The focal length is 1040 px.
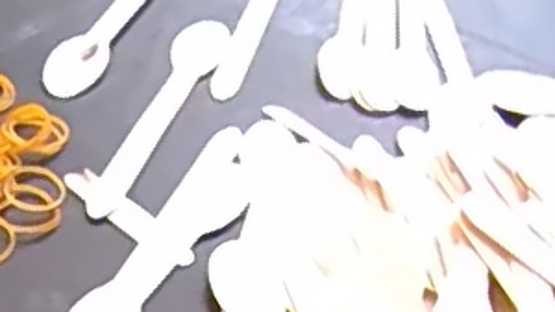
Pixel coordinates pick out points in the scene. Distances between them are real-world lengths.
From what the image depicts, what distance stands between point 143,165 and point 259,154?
0.058m

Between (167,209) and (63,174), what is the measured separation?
5.4 centimetres

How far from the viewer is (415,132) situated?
21.18 inches

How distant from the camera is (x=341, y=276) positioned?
455mm

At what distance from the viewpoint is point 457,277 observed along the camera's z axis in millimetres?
447

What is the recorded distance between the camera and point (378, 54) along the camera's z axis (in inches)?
22.58

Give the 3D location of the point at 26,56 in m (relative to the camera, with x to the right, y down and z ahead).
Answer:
(-0.131, -0.053, 0.539)

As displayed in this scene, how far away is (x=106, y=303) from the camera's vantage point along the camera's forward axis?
438 millimetres

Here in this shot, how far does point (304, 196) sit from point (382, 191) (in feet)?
0.118

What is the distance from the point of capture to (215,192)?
488mm

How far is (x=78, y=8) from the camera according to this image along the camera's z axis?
0.566 meters

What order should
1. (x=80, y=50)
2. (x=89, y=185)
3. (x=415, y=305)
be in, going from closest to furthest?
(x=415, y=305)
(x=89, y=185)
(x=80, y=50)

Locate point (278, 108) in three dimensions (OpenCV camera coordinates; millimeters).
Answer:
(0, -25, 538)

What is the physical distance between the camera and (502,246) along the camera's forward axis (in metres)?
0.458

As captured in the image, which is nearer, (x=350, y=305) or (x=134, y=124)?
(x=350, y=305)

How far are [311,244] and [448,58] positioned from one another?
0.525ft

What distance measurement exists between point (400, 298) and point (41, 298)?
0.153 meters

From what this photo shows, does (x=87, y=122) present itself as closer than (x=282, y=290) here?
No

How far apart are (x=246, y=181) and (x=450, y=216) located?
95mm

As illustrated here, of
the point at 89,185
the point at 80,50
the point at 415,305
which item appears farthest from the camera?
the point at 80,50

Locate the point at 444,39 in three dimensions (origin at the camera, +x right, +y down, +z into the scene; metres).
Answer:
(0.091, -0.063, 0.586)

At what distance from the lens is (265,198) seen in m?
0.489

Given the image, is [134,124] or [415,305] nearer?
[415,305]
